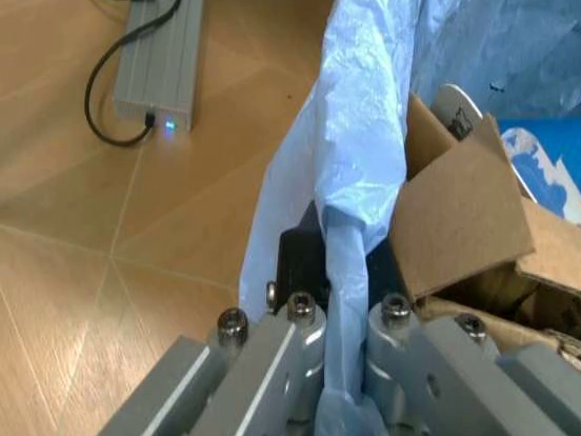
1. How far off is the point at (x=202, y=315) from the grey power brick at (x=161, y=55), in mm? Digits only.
380
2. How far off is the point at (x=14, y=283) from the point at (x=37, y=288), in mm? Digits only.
31
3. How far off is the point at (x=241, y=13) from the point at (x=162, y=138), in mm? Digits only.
308
